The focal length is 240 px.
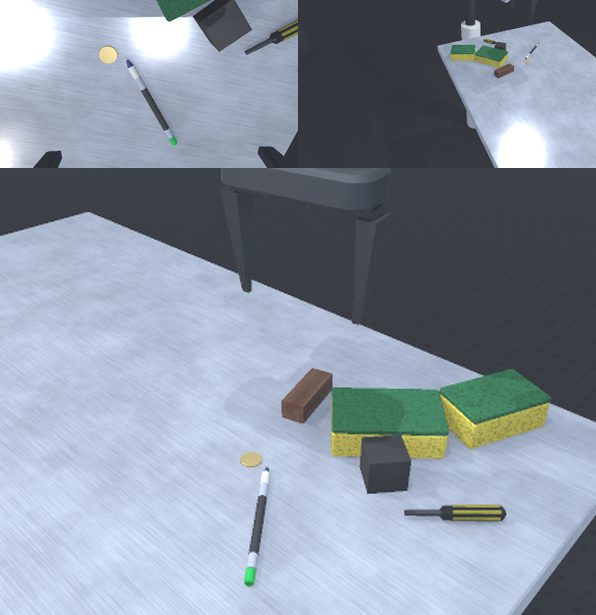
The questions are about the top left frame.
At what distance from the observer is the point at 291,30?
255mm

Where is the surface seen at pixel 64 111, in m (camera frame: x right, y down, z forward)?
(-0.109, 0.034, 0.307)

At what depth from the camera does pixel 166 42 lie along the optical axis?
27.2 cm

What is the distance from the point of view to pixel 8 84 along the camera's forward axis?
0.29m

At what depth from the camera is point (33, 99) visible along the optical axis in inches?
11.77

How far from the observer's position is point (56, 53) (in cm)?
27.4

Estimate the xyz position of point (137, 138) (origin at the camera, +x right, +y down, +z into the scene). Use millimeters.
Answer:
(-17, 74, 328)

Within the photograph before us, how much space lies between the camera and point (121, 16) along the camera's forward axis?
0.847 feet

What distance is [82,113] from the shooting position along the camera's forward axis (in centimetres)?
30.9

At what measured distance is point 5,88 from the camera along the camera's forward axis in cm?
29.2

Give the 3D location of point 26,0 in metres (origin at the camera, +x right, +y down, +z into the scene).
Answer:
(-0.131, -0.089, 0.249)

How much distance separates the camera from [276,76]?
0.961 feet
